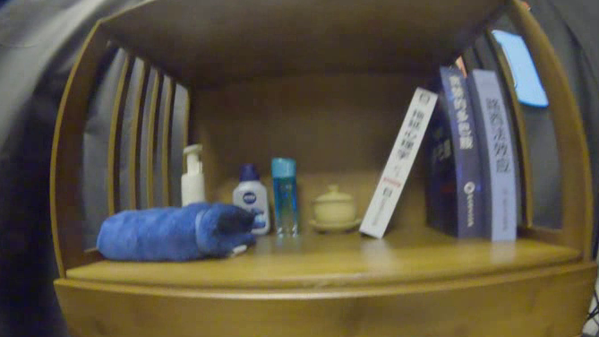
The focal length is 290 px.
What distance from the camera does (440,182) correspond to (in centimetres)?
40.4

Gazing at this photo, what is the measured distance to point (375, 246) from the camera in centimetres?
30.3

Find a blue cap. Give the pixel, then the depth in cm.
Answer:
[249,172], 50.2 cm

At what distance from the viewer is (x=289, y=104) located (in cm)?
58.8

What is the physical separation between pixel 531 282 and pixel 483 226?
0.16m

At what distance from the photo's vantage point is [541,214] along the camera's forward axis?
1.796 feet

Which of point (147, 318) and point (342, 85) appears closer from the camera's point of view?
point (147, 318)

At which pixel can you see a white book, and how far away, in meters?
(399,163), 0.376 meters

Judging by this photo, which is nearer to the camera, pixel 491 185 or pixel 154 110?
pixel 491 185

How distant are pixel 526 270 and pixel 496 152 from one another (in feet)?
0.57

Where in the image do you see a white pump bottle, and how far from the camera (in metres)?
(192,176), 0.488 metres

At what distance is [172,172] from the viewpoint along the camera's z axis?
521 mm

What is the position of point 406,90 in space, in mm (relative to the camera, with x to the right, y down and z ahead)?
(213, -197, 569)

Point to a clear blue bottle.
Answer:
[285, 196]

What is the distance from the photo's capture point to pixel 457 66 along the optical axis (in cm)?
47.5

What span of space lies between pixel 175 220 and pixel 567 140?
40.9 centimetres

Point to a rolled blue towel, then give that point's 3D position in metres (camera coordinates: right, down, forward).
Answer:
(173, 232), at (-0.128, 0.066, 0.270)

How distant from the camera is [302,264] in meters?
0.24

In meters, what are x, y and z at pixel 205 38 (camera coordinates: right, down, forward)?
(-0.154, -0.252, 0.419)

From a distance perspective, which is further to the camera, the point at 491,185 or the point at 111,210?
the point at 111,210

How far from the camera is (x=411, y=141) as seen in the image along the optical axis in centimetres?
37.8

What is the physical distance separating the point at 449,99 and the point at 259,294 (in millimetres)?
349

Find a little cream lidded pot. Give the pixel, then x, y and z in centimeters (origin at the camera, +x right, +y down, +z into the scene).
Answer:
(334, 208), at (5.2, 6.8, 43.7)
